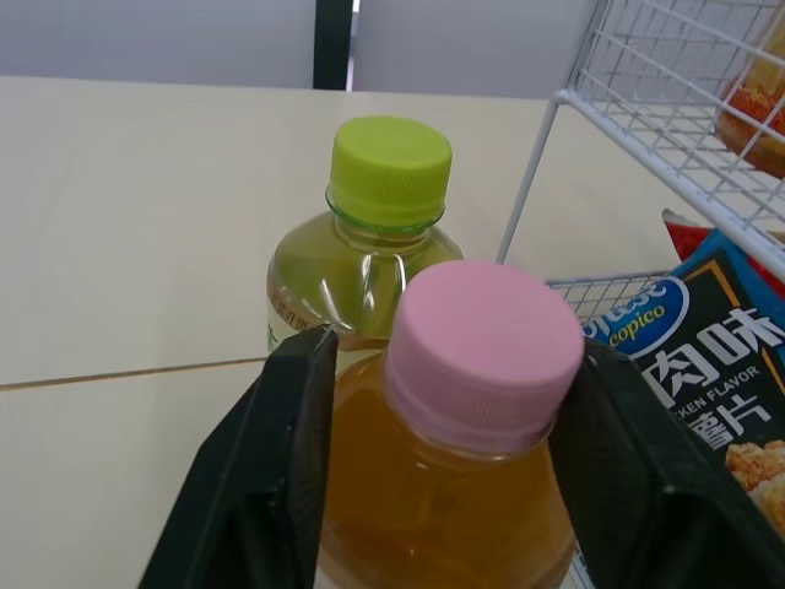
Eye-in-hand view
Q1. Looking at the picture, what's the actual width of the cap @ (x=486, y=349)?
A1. About 0.03 meters.

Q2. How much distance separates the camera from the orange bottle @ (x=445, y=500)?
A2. The camera is 0.08 meters from the orange bottle @ (x=445, y=500).

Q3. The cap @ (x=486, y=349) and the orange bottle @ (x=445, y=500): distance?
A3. Just about 0.03 meters.

